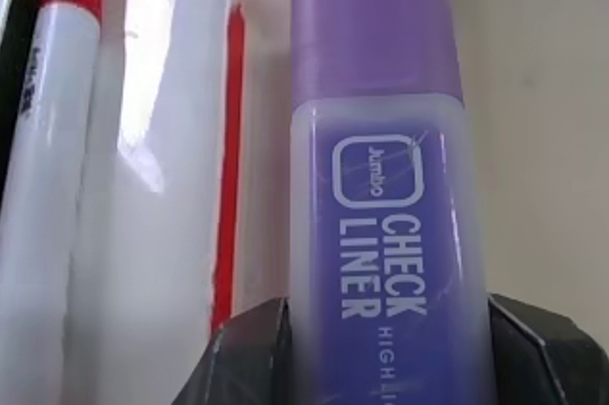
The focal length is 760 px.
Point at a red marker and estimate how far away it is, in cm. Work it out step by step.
Position in the image: (37, 187)
Edge pixels: (4, 192), (77, 200)
Apparent size = √((77 − 4)² + (200 − 192)²) = 73 px
Real size ≈ 1.3 cm
Distance = focal length × real size ÷ apparent size = 760 × 1.3 ÷ 73 = 13.5 cm
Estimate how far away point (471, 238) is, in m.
0.09
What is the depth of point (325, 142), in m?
0.10
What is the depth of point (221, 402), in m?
0.07
